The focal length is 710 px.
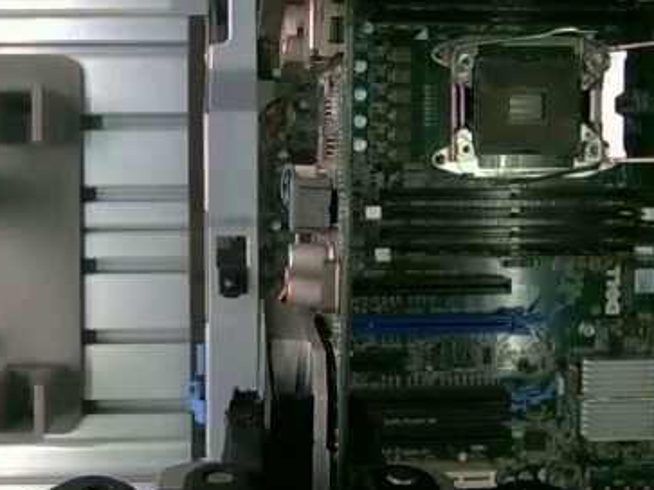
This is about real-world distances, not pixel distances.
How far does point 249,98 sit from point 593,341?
0.264 m

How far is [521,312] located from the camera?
0.394 meters

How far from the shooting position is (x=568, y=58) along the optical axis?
1.263 feet

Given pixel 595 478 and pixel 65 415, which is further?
pixel 595 478

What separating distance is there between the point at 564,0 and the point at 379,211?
0.152 meters

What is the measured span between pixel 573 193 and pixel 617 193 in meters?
0.024

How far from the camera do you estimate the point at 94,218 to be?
38.4cm

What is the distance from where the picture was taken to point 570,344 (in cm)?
40.1

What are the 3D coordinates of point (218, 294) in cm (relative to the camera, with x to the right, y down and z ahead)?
(-3.5, 1.6, 22.7)

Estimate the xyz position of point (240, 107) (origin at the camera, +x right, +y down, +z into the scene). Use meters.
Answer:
(-0.028, -0.044, 0.224)

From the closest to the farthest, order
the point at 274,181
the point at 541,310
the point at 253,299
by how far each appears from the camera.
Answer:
the point at 253,299 < the point at 274,181 < the point at 541,310

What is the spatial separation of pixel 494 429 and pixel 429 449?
0.037 meters

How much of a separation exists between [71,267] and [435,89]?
22.0cm

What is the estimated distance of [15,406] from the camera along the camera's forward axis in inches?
14.20

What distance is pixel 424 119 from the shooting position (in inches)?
14.99

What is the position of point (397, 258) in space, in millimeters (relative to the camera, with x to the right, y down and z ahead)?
(37, 7, 385)

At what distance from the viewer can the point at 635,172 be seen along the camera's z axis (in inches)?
15.61

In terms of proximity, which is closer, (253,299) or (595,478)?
(253,299)

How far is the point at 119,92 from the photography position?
38.0 centimetres

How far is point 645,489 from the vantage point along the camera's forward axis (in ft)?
1.359

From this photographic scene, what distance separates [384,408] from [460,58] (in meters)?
0.191

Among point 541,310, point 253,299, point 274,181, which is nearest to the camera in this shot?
point 253,299
